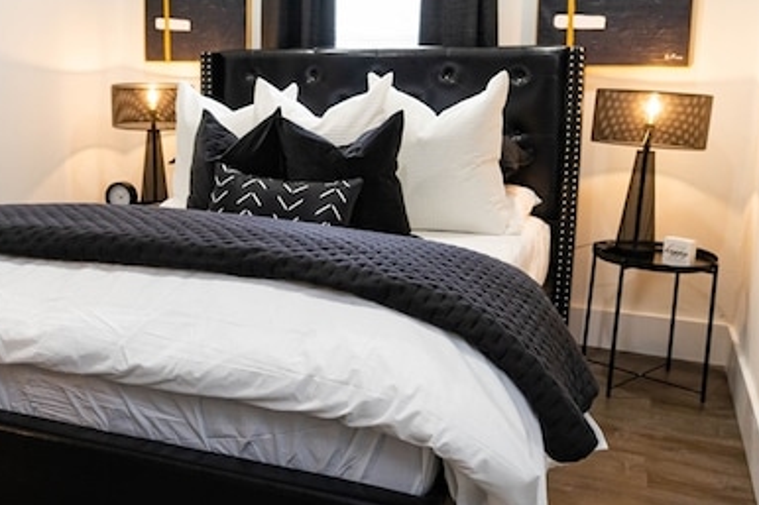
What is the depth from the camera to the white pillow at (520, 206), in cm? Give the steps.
Edges: (520, 185), (520, 234)
Real size parallel to the image plane ≈ 19.6 cm
Size in the image = 234 - 185 = 49 px
Focal length ≈ 780 px
Distance from the camera = focal length * real size / size in the image = 780 * 19.6 / 49 = 312.0 cm
